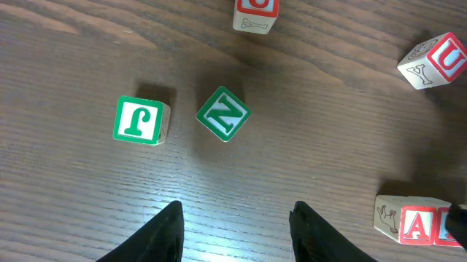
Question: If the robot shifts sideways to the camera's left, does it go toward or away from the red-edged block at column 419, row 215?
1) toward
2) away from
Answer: 2)

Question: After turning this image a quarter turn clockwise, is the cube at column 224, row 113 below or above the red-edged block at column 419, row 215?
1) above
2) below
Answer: 1)

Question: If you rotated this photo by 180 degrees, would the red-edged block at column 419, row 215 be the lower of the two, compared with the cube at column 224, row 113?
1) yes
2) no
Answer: 2)

